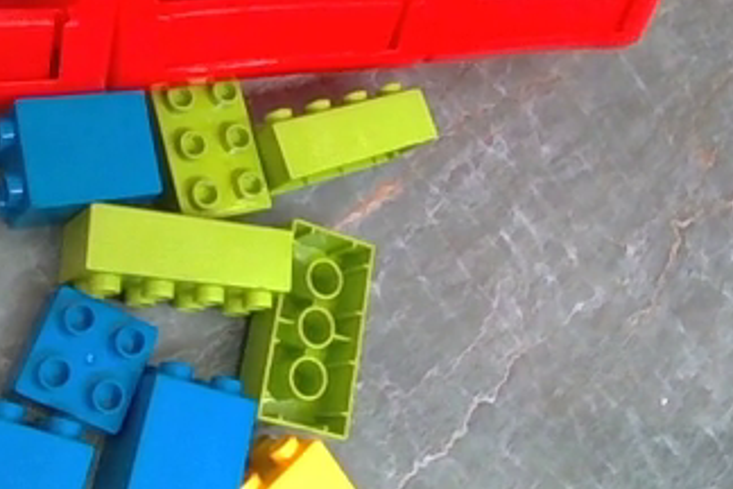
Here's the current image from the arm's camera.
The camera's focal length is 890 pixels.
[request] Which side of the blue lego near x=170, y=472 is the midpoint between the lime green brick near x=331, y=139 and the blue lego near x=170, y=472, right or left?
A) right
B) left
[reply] A)
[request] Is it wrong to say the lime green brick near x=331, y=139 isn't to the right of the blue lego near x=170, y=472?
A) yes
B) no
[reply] A)
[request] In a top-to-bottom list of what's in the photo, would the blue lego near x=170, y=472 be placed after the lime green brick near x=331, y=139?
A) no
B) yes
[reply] B)
